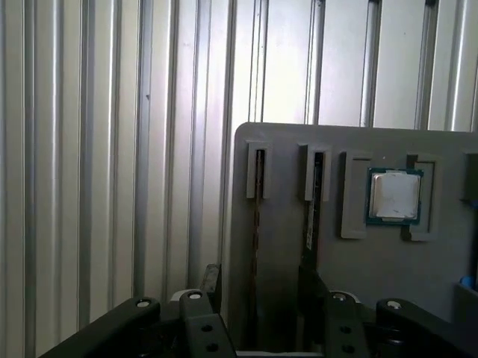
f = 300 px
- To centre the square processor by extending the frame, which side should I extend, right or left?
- Right.
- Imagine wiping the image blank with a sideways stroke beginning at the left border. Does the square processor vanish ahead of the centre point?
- No.
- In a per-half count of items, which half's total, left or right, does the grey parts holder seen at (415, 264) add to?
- Right.
